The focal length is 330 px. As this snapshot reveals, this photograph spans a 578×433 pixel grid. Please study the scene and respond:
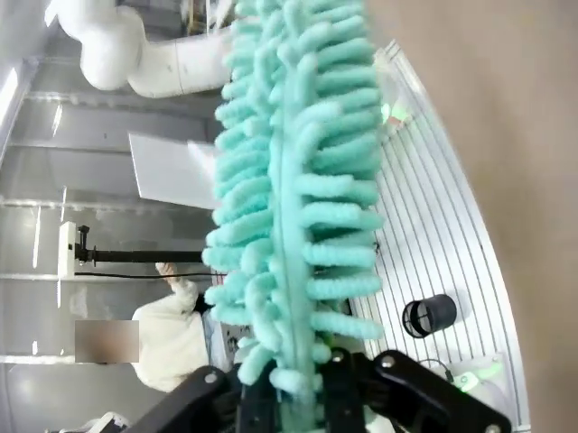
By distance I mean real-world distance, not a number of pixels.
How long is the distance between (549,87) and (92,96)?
3.57 metres

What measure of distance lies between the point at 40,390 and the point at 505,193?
272.0 cm

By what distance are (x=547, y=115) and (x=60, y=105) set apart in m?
3.60

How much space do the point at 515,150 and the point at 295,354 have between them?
0.48 meters

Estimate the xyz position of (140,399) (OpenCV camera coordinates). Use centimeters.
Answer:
(-106.5, 126.3, 191.0)

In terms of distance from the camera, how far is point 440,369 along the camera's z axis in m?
0.62

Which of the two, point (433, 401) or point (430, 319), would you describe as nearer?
point (433, 401)

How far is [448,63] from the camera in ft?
1.62

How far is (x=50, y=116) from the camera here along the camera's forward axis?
2456mm

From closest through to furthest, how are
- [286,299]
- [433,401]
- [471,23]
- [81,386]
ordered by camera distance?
1. [433,401]
2. [286,299]
3. [471,23]
4. [81,386]

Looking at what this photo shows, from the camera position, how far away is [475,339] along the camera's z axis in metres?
0.57

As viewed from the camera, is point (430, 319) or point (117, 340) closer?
point (430, 319)

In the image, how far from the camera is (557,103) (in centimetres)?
33.0

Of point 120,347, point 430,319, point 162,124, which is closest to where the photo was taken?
point 430,319

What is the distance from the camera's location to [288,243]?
10.8cm

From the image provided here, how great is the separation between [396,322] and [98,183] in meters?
2.69

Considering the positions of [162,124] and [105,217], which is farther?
[162,124]

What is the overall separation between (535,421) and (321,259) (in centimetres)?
51.4

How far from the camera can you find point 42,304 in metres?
1.88

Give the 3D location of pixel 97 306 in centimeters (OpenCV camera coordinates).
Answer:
(-144.7, 63.3, 210.4)

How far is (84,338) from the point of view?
1.27m

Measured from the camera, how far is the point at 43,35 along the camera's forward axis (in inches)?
100.49

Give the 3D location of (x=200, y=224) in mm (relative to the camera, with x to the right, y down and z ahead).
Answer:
(-795, 15, 2810)
